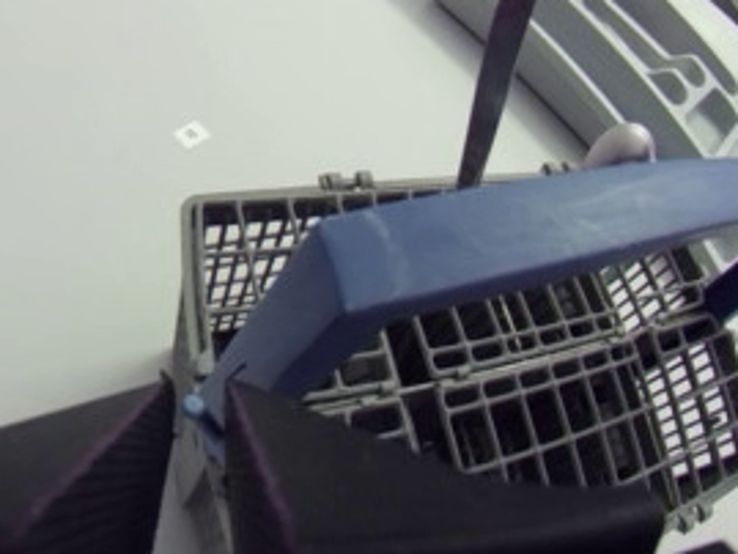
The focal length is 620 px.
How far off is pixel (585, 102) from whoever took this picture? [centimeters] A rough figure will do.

43 centimeters

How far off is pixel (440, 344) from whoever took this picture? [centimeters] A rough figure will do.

20 centimeters

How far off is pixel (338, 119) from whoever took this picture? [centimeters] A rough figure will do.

39 centimeters

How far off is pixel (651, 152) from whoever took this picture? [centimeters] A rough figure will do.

24 centimeters

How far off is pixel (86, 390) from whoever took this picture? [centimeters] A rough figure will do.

26 centimeters

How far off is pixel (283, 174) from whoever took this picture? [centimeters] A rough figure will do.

36 centimeters

